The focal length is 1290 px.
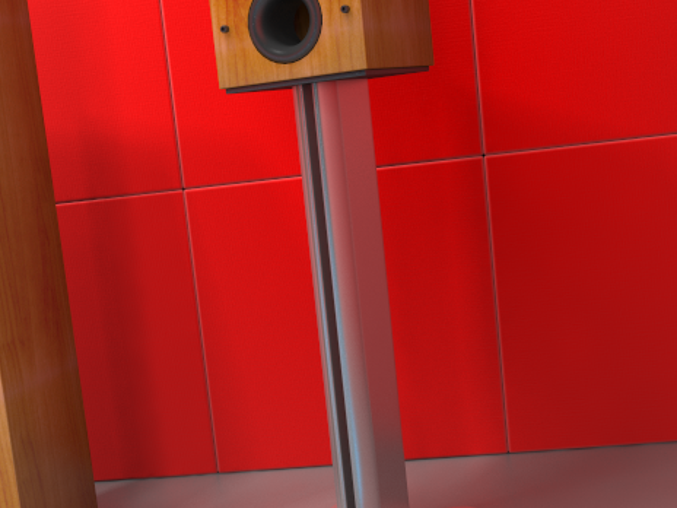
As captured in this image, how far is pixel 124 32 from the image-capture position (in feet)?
7.11

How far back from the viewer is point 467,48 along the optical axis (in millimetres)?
2130

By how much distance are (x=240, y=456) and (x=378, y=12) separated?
0.93 m

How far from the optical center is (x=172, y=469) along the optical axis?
2247 mm

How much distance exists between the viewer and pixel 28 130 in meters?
1.82

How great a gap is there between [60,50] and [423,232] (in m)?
0.68

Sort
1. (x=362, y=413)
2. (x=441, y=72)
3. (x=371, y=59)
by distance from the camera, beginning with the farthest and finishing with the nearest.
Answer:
(x=441, y=72)
(x=362, y=413)
(x=371, y=59)

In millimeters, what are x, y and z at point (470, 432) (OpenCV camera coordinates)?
(222, 302, 2200)

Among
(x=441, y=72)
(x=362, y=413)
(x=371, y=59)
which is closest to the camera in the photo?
(x=371, y=59)

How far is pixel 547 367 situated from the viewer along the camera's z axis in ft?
7.15

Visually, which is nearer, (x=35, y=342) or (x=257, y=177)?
(x=35, y=342)

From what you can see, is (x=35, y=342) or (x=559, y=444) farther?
(x=559, y=444)

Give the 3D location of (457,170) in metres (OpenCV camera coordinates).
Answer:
(0.19, -0.13, 2.15)

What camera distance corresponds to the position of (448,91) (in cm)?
214

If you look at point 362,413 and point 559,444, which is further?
point 559,444

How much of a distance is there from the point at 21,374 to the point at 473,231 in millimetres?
803

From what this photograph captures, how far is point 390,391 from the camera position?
1.76m

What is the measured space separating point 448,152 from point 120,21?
586 mm

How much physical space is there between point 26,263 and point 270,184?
53cm

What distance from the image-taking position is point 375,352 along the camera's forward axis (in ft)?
5.66

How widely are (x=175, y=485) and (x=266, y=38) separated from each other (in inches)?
35.4

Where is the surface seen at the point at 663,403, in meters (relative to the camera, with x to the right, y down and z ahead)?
(0.53, 0.25, 2.17)

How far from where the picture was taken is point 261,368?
2214mm
